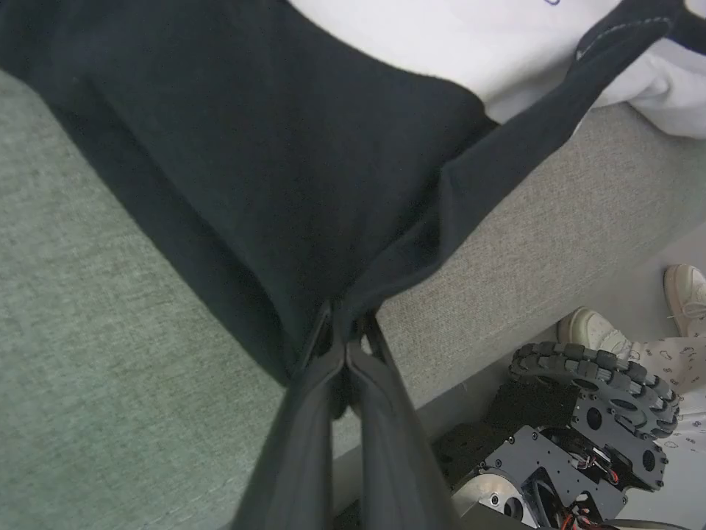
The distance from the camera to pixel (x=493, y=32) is 148 millimetres.
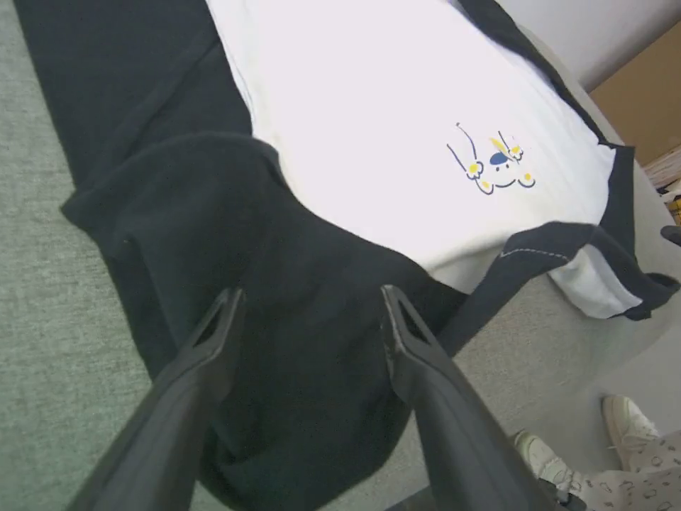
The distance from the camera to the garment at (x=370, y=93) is 211 millimetres.
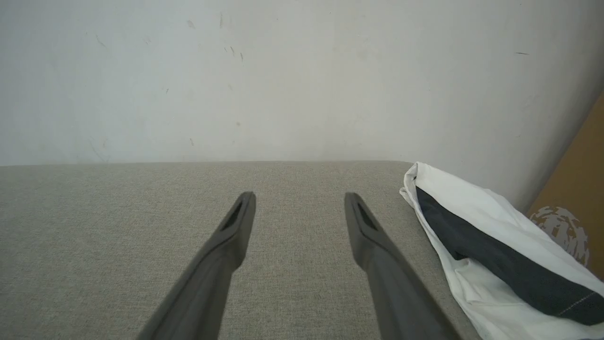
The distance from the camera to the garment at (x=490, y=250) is 241 millimetres.
